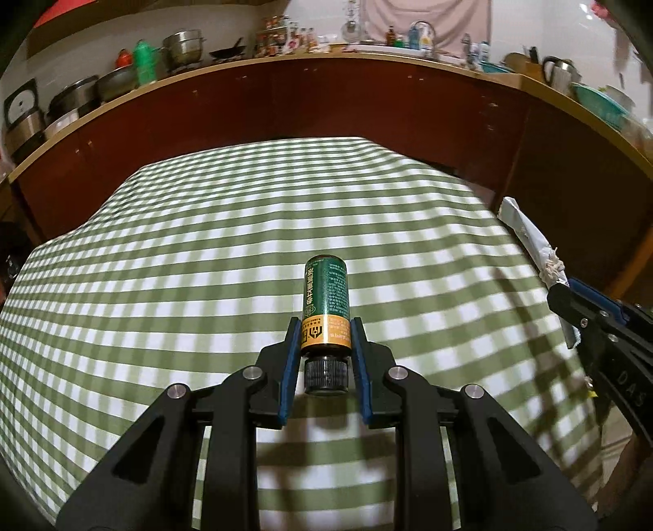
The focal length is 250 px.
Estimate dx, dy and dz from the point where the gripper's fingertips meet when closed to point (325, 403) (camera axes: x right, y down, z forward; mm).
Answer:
(-1, 43, -4)

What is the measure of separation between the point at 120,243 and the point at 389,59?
1647 millimetres

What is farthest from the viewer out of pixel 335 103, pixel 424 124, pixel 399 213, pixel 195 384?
pixel 335 103

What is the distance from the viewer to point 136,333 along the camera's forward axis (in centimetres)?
15.3

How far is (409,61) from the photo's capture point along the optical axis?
1.090m

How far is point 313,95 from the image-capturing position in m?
1.501

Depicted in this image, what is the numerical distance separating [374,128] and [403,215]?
5.183 feet

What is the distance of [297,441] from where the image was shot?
0.112 meters

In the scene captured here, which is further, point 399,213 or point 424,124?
point 424,124

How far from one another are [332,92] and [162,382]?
182.1 cm

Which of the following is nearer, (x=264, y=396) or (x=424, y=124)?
(x=264, y=396)

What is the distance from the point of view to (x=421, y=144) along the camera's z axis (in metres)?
1.467

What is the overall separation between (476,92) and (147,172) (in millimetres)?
1653

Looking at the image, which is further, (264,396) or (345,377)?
(345,377)

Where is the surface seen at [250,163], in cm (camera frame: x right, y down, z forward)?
(-12.3, -16.4, 37.1)

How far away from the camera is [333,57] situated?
1.241 meters

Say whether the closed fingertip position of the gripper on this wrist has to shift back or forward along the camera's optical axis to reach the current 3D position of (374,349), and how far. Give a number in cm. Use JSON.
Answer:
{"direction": "back", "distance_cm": 3.6}

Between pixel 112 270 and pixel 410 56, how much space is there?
218.2 centimetres

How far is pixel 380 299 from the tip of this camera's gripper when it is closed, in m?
0.059

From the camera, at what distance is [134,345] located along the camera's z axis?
14.5 cm

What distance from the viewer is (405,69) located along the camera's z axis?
113.5cm

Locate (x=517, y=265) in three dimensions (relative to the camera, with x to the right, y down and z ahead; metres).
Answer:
(0.180, 0.001, 0.189)

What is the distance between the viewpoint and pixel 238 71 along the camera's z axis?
3.897 feet

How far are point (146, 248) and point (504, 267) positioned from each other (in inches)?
13.94

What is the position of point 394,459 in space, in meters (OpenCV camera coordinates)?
(0.036, 0.105, 0.102)

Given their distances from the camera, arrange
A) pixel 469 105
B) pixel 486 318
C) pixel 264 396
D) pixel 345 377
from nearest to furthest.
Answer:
pixel 264 396
pixel 345 377
pixel 486 318
pixel 469 105

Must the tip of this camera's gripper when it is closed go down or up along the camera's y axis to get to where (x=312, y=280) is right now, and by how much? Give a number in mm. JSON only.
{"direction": "up", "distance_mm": 27}
